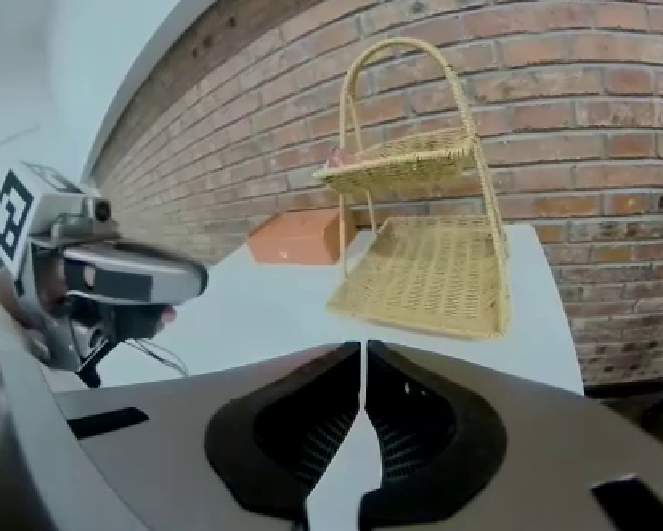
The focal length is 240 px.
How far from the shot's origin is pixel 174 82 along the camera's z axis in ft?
2.089

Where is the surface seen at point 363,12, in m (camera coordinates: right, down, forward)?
(0.046, -0.472, 0.305)

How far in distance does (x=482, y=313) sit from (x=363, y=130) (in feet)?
1.358

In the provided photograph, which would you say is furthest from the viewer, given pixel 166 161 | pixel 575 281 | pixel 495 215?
pixel 166 161

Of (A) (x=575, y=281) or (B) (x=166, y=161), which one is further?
(B) (x=166, y=161)

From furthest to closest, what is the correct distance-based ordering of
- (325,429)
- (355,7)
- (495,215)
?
(355,7) > (495,215) > (325,429)

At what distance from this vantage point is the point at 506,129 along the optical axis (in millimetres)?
321

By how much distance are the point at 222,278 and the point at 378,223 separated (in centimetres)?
42.3

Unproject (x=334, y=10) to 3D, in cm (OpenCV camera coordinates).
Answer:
(-1.1, -49.7, 32.3)

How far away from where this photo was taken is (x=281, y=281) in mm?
520

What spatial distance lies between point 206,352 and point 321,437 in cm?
38.3

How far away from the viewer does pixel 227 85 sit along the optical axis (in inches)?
21.65

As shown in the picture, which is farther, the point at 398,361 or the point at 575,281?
the point at 575,281

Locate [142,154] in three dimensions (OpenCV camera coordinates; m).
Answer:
(-0.988, -0.518, 1.012)

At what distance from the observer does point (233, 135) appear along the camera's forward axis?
640 mm

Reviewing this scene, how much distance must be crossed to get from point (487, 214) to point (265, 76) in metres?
0.612

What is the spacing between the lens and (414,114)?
0.388 metres

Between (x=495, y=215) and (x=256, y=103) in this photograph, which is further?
(x=256, y=103)

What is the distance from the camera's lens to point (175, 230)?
121.0 cm

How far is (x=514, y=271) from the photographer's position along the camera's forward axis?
1.050 feet

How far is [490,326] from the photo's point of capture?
0.225 metres

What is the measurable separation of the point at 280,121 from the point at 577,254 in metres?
0.766

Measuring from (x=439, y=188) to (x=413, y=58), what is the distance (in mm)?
263
